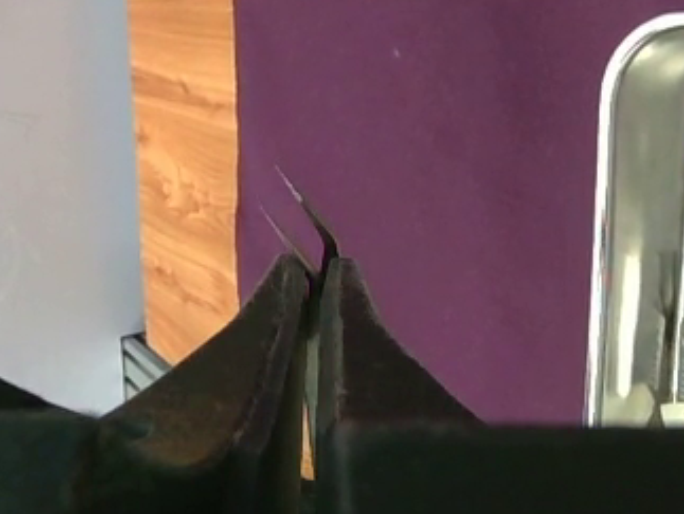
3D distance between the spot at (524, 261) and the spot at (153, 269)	46 cm
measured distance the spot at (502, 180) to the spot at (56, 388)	60 cm
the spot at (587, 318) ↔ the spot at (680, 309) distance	5 cm
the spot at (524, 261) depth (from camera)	38 cm
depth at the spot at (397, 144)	43 cm
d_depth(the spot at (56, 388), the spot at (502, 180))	45 cm
